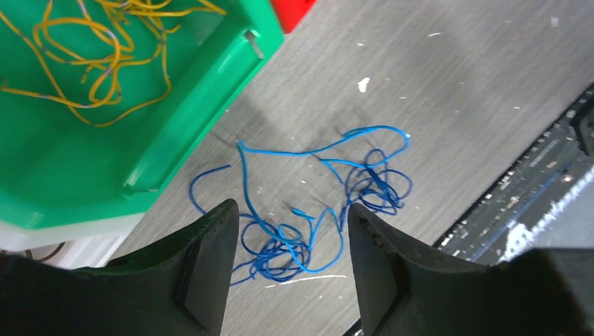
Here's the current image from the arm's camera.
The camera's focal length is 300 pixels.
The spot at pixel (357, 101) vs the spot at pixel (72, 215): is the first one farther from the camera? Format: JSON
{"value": true}
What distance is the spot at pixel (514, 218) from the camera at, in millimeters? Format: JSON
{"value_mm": 346}
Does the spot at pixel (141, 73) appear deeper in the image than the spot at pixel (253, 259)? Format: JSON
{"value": false}
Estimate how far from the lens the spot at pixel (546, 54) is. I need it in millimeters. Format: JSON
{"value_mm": 265}
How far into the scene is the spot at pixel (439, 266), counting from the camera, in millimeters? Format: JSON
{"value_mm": 68}
